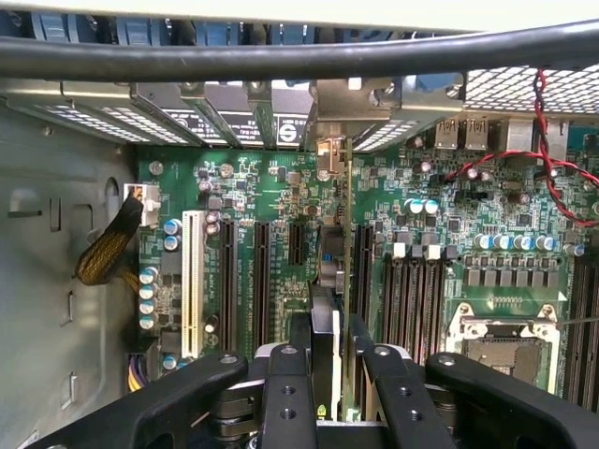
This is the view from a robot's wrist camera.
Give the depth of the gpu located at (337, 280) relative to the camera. About 6.1 in
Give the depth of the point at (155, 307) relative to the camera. About 8.8 in
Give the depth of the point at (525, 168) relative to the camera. About 9.0 in
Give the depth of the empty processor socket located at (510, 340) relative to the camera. About 9.2 in
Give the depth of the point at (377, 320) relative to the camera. About 9.1 in
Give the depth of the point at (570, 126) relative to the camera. About 8.2 in
